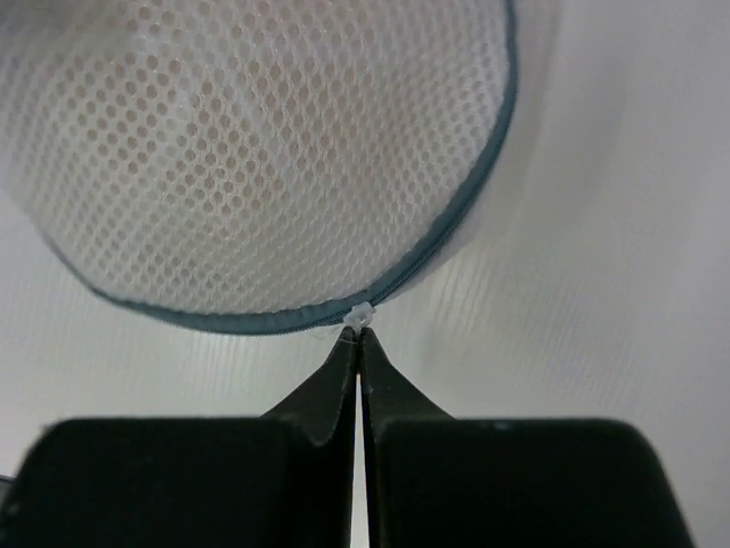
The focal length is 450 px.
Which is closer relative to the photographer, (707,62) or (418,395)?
(418,395)

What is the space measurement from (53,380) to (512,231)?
24.8 cm

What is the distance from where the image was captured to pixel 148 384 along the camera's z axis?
0.231 m

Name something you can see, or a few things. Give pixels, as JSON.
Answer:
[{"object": "laundry bag", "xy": [262, 148]}, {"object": "bra", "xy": [228, 114]}]

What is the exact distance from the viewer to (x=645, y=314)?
0.686 ft

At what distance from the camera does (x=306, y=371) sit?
0.736ft

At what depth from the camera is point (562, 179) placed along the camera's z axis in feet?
0.661

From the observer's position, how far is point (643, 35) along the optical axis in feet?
0.622

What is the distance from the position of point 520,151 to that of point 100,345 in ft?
0.750

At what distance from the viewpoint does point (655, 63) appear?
19.1cm

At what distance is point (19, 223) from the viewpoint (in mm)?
222

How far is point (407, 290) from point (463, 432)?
180mm

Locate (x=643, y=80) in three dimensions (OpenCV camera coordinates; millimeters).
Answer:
(123, -85, 193)

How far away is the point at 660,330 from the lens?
210 millimetres

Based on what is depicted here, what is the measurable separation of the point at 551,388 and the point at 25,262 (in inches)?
10.70

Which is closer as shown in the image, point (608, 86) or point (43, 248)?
point (608, 86)

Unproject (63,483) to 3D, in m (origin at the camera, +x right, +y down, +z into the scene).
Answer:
(-0.021, 0.015, 0.031)

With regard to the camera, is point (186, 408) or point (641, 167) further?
point (186, 408)
